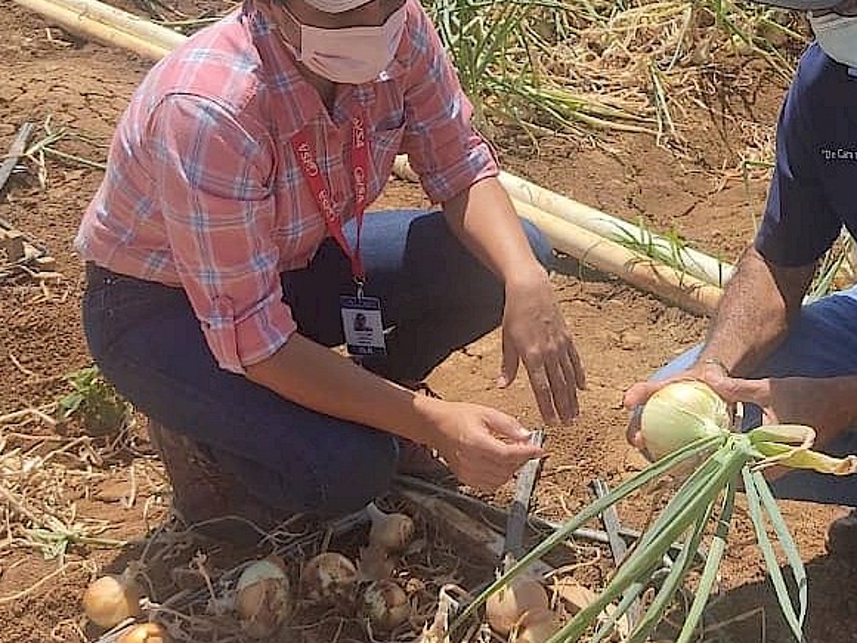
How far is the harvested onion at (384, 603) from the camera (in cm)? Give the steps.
Edges: (386, 578), (386, 634)
Actual span ≈ 8.0 cm
Apparent span = 634 - 578 = 56 px
Focal length ≈ 1260 px
Distance from the camera = focal length * actual span / apparent span = 1260 * 8.0 / 56 = 180.0 cm
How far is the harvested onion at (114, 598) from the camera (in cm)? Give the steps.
Edges: (81, 602), (140, 602)
Actual span ≈ 8.6 cm
Apparent span = 140 - 81 = 59 px
Distance from the camera = focal length * actual span / apparent span = 1260 * 8.6 / 59 = 183.7 cm
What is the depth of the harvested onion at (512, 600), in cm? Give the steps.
Edges: (486, 620), (544, 585)
Actual span ≈ 9.8 cm
Apparent span = sqrt((544 - 486)^2 + (620 - 585)^2) = 68 px
Distance from the camera = focal length * actual span / apparent span = 1260 * 9.8 / 68 = 181.6 cm
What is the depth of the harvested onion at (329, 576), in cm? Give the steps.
Edges: (300, 576), (359, 576)
Actual span ≈ 8.8 cm
Apparent span = 359 - 300 = 59 px
Distance from the camera = focal length * actual span / apparent span = 1260 * 8.8 / 59 = 187.9 cm
